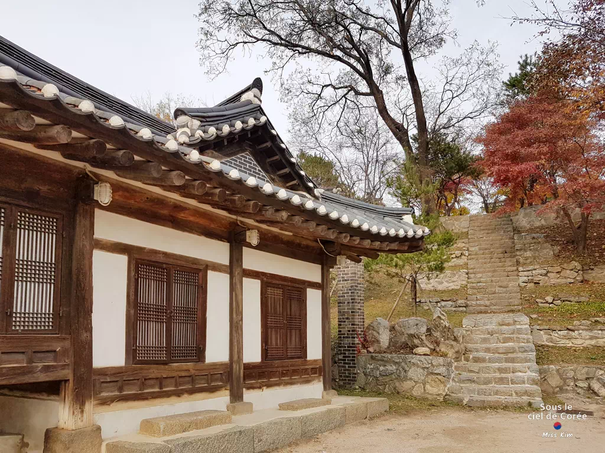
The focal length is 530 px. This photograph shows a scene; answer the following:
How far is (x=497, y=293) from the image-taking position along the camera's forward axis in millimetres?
19484

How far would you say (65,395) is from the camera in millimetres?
5270

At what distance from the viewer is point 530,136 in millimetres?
20016

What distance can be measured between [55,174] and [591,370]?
11.5 m

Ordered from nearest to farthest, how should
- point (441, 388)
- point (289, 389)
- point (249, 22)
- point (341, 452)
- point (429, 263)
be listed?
point (341, 452) < point (289, 389) < point (441, 388) < point (429, 263) < point (249, 22)

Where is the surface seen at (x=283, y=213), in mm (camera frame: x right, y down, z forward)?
(-250, -179, 7098)

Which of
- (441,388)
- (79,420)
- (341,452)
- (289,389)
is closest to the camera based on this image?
(79,420)

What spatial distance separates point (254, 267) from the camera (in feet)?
27.6

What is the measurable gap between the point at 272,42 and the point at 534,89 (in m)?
15.0

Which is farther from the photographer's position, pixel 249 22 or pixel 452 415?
pixel 249 22

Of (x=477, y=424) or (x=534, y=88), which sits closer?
(x=477, y=424)

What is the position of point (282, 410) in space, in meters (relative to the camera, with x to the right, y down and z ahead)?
(-0.32, 2.86, 8.20)

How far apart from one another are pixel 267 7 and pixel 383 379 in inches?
730

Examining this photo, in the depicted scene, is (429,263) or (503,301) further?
(503,301)

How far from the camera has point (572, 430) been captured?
28.3 feet

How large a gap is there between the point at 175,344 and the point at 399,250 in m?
5.20

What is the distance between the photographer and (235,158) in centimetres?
877

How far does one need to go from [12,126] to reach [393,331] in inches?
435

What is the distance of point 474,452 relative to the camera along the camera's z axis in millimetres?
7238

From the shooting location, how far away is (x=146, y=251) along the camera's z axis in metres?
6.35

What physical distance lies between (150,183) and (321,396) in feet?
19.7

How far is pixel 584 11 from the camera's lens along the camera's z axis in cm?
1205

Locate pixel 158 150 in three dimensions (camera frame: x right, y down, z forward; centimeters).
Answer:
(-133, -70, 484)
